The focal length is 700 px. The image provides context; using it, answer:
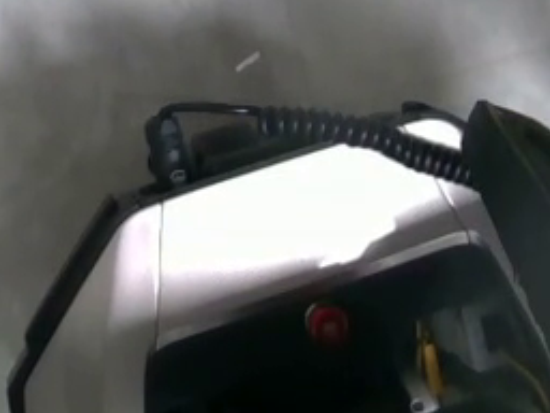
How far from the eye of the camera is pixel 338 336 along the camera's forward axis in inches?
19.53

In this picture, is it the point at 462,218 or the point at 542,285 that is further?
the point at 462,218

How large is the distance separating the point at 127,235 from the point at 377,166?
0.168 meters

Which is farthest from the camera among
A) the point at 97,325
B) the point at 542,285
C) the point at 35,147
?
the point at 35,147

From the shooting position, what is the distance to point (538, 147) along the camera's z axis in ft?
0.379

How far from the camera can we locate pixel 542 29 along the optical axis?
771 millimetres

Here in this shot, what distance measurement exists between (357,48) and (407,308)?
0.299m

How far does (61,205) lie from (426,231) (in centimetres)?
33.8

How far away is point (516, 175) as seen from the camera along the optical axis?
115 millimetres

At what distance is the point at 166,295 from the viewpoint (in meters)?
0.457

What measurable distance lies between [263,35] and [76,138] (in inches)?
8.12

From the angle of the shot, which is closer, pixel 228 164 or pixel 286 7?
pixel 228 164

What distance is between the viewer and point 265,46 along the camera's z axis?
678 millimetres

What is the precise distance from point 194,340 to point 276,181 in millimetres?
120

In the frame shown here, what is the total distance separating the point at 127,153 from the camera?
2.145 feet

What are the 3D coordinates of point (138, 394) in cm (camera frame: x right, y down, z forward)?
(-9.2, 12.5, 46.3)

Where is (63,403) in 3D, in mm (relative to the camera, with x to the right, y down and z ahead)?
(-143, 132, 457)

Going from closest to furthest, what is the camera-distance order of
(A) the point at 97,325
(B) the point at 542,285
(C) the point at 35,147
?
1. (B) the point at 542,285
2. (A) the point at 97,325
3. (C) the point at 35,147

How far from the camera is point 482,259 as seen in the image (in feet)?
1.703

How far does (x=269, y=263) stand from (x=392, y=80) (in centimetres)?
32.5

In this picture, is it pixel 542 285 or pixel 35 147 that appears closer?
pixel 542 285

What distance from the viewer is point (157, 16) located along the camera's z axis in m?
0.636

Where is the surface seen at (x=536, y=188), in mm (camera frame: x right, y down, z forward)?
(37, -3, 110)
